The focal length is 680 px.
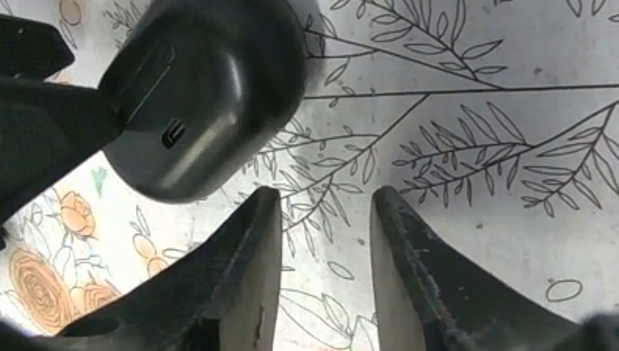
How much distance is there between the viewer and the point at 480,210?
0.140m

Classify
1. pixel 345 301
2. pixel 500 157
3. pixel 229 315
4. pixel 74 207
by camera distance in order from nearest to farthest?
pixel 229 315
pixel 500 157
pixel 345 301
pixel 74 207

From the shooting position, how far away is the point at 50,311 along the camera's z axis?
10.64 inches

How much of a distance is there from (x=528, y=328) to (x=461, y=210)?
7.0 cm

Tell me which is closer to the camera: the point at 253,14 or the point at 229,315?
the point at 229,315

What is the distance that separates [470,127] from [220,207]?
0.080m

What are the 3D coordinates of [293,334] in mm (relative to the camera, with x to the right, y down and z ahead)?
(-4, 43, 191)

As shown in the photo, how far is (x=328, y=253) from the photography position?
17.0 cm

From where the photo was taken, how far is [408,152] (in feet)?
0.472

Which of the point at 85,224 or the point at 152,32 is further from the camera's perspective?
the point at 85,224

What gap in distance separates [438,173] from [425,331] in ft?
0.235

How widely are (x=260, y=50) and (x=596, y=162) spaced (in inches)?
2.61

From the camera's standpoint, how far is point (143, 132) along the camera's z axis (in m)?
0.152

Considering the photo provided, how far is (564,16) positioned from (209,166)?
0.078 meters

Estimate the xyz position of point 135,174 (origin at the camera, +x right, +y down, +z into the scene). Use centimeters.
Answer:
(-4.0, 0.0, 15.9)

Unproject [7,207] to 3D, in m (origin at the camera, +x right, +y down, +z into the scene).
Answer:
(-0.063, 0.007, 0.145)

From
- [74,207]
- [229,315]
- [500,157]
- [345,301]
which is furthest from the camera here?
[74,207]

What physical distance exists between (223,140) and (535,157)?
6.2 cm

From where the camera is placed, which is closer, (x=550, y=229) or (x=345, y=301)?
(x=550, y=229)

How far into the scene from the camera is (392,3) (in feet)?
0.430

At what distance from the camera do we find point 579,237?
130mm

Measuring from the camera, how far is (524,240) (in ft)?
0.449

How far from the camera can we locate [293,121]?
0.158 metres
